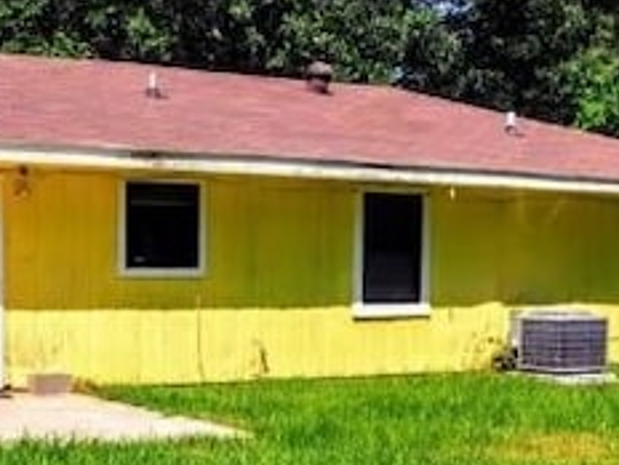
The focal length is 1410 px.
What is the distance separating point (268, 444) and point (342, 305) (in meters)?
5.30

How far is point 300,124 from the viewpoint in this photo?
50.7 ft

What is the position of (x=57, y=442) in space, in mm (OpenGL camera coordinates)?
(-1622, -1354, -8993)

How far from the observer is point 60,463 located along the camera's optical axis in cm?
822

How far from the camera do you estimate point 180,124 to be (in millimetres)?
14118

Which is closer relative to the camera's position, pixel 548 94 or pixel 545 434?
pixel 545 434

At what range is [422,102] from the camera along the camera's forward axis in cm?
1899

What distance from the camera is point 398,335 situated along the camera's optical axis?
14.9 metres

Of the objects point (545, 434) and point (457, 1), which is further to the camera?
point (457, 1)

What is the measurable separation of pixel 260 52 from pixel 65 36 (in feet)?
12.5

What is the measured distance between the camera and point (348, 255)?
14561 mm

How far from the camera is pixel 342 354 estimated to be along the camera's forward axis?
1453 centimetres

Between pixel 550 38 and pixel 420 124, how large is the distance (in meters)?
12.8

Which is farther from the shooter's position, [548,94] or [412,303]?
[548,94]

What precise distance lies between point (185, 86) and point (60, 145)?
16.2ft

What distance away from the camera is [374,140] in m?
15.2

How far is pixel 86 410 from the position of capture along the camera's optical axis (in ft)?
36.1

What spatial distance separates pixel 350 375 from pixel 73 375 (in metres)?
3.12

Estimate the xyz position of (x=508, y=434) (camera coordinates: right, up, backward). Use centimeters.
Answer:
(139, -143, -1024)

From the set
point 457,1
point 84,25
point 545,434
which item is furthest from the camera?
point 457,1

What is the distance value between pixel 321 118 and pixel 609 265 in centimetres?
377

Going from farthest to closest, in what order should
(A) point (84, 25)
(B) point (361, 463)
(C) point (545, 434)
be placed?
(A) point (84, 25) > (C) point (545, 434) > (B) point (361, 463)

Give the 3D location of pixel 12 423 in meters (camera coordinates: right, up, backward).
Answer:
(-2.15, -1.38, -10.04)
